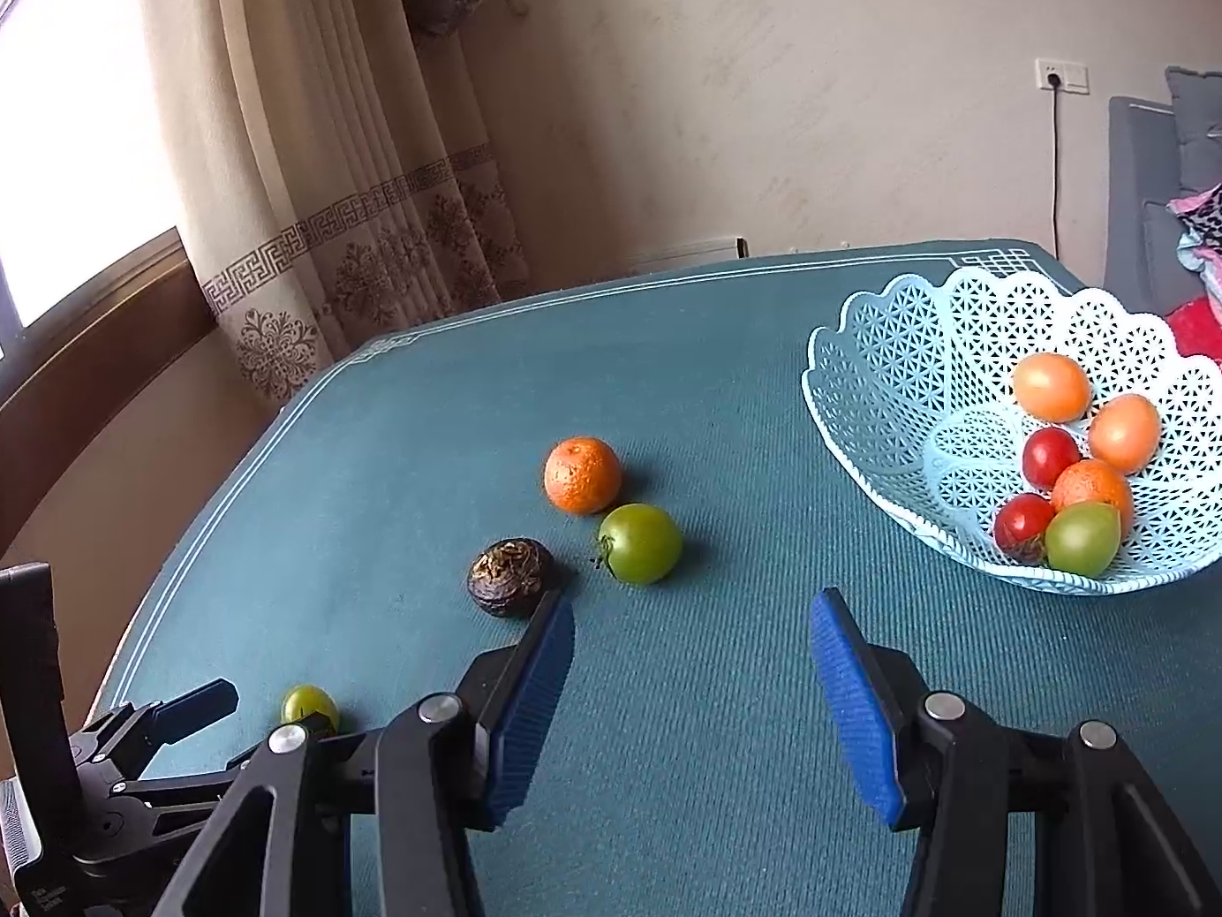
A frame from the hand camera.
Query: Measured from the dark wrinkled fruit at (x=508, y=579), is the basket at (x=909, y=400) up or down in the camera frame?
Result: Up
Query: which way does the basket at (x=909, y=400) move in the image to get to the green tomato at (x=640, y=543), up or down?
Result: Down
Query: Would moving the basket at (x=909, y=400) left or right bring it to the horizontal centre of the image?
Result: Left
Query: In which horizontal direction must the green fruit at (x=1082, y=540) be translated to be centred in the frame?
Result: Left
Query: The green fruit at (x=1082, y=540) is the target. Does the basket at (x=909, y=400) need to go farther from the camera or closer to it to reach it? Answer with one word.
Result: Closer
Query: The green fruit at (x=1082, y=540) doesn't move, so does the dark wrinkled fruit at (x=508, y=579) have to travel farther from the camera or closer to the camera to get to it?
Result: Closer
Query: Taking the green tomato at (x=640, y=543) as the reference point, is the green fruit at (x=1082, y=540) to the right or to the left in the picture?
Result: Right
Query: Robot gripper fingers open to 2 inches: is the green tomato at (x=640, y=543) too wide to fit between them?
Result: No
